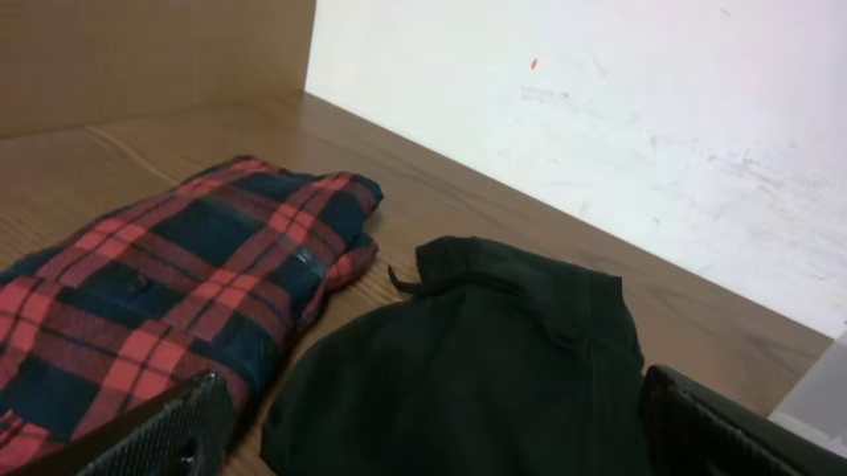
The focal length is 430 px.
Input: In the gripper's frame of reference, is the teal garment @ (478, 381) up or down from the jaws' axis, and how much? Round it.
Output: 11 cm down
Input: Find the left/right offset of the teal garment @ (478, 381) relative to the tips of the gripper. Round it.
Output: 3 cm to the right
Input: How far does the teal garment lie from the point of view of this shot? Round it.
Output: 25 cm
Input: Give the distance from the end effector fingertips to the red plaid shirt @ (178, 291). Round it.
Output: 20 cm
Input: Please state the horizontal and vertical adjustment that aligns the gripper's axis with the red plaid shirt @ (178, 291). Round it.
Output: 14 cm to the left, 6 cm down
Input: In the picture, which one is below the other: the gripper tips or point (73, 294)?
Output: the gripper tips
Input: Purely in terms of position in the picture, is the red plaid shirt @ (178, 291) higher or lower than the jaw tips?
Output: higher
